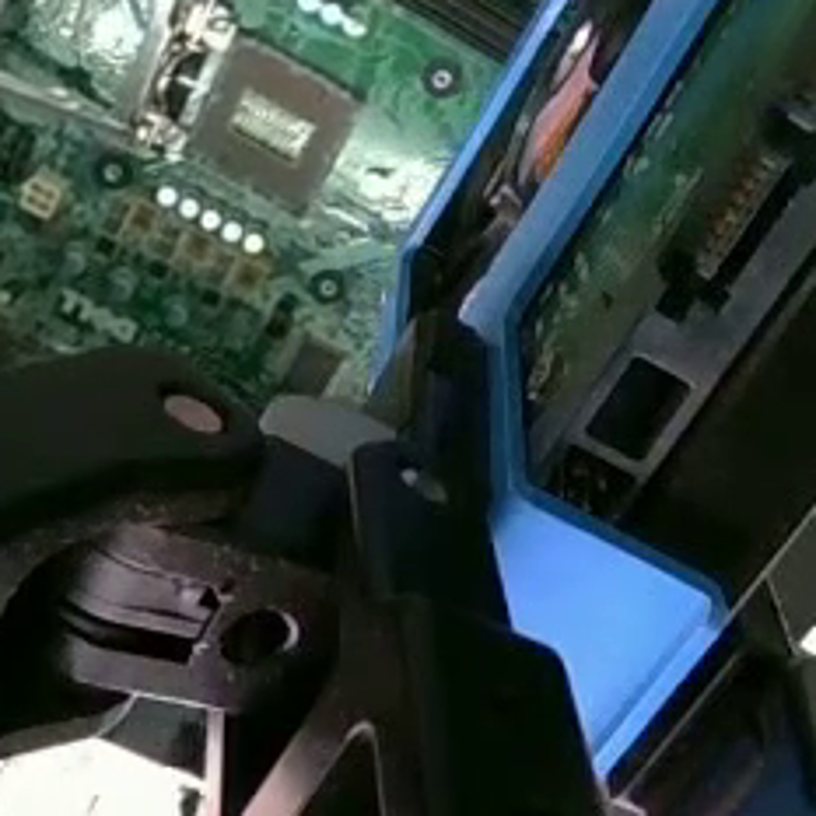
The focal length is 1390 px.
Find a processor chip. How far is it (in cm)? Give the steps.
Position in the image: (274, 124)
Endpoints: (212, 96), (334, 157)
Span in the image = sqrt((334 - 212)**2 + (157 - 96)**2) = 136 px
Physical span ~ 4.1 cm
Distance from the camera = focal length * physical span / span in the image = 1390 * 4.1 / 136 = 41.9 cm
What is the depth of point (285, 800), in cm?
10.3
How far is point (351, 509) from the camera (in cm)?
11.6
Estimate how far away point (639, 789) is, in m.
0.136
